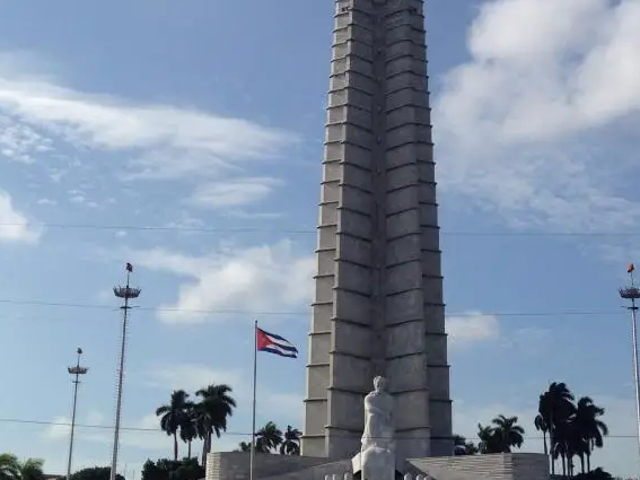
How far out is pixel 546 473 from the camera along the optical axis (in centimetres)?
6469

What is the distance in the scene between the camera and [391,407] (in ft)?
221

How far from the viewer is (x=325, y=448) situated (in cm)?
7738

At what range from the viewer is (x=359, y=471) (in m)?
66.1

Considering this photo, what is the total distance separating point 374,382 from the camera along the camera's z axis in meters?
79.5

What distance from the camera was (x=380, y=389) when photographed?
68591mm

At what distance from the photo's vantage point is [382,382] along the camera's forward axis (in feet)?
225

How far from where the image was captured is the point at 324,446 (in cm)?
7788
